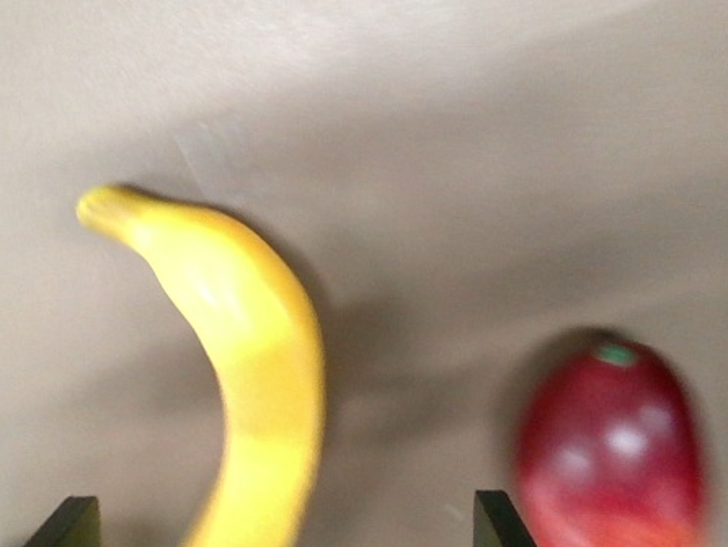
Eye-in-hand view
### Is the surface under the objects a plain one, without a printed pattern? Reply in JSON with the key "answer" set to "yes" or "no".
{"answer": "yes"}

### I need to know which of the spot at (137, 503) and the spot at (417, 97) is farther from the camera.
The spot at (137, 503).

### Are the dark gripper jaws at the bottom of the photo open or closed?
Open, spread apart

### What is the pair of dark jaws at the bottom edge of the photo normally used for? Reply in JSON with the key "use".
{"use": "gripping and picking up objects"}

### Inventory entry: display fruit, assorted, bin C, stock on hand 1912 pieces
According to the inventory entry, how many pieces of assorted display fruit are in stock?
The entry lists 1912 pieces in stock.

